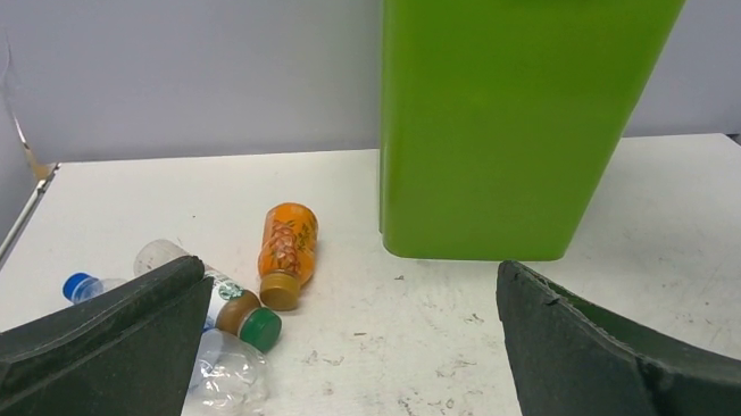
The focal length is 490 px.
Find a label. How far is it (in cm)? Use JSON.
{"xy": [226, 290], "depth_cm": 47.3}
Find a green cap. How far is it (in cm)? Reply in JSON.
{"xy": [260, 330], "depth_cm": 45.9}
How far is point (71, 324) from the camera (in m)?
0.091
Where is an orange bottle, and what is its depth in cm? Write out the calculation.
Position in the image: (286, 257)
Opposite edges: (282, 311), (291, 202)
Apparent size = sqrt((291 - 282)**2 + (311 - 202)**2) = 109 px
True size ~ 12.3 cm
Depth = focal length * true size / apparent size = 490 * 12.3 / 109 = 55.3 cm
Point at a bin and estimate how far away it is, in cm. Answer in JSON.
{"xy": [531, 15], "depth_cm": 39.9}
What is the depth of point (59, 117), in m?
0.686
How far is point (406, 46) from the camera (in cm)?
42.7
